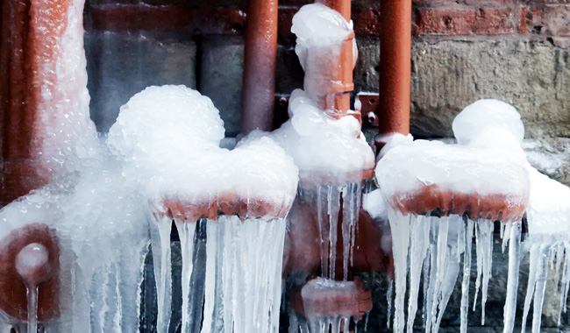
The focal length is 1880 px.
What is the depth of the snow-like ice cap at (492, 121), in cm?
394.9
